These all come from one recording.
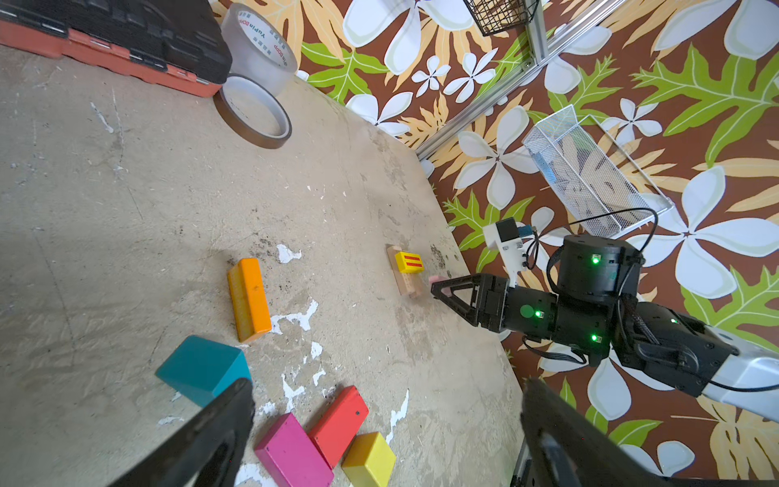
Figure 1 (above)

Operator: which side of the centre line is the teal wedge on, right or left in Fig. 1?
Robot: left
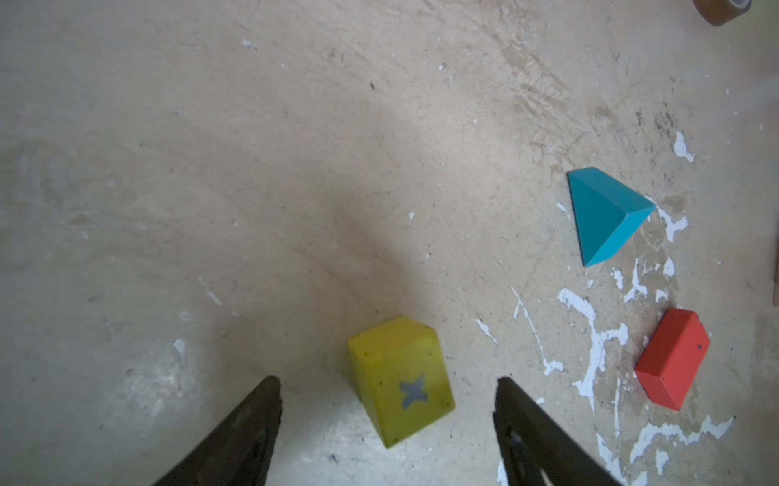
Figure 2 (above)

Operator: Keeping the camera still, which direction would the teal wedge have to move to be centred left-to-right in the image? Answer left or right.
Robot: left
